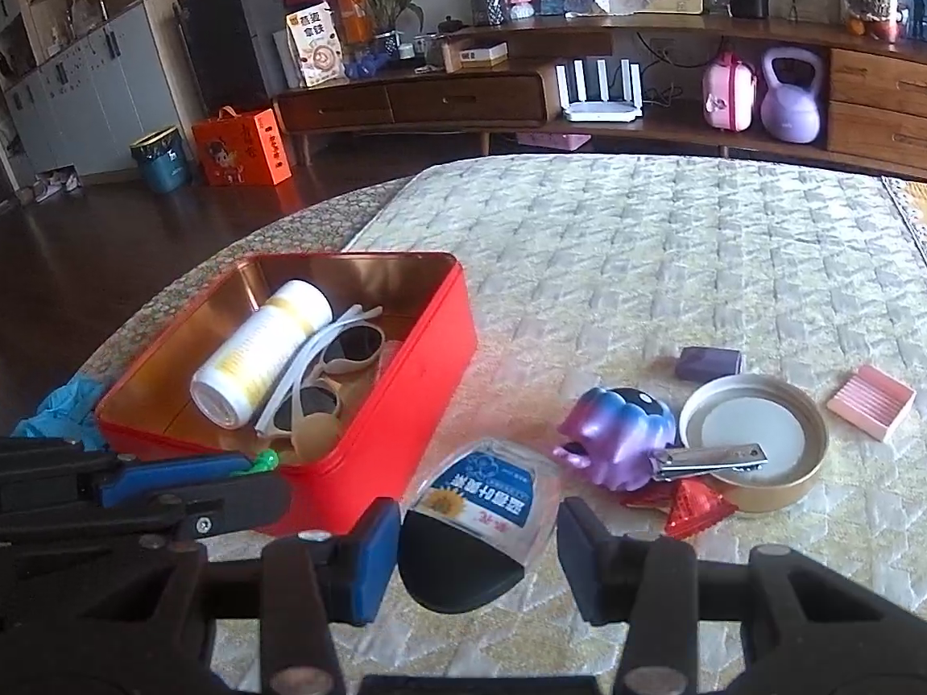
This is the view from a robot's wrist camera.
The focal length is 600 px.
Query: In an upside-down mirrored copy of this picture, flipped only top to bottom, which half holds the purple toy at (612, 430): left or right?
A) left
B) right
Result: B
Query: Sliding the purple toy straight sideways out of the frame, which way is the shorter trip, right or left?
A) right
B) left
Result: A
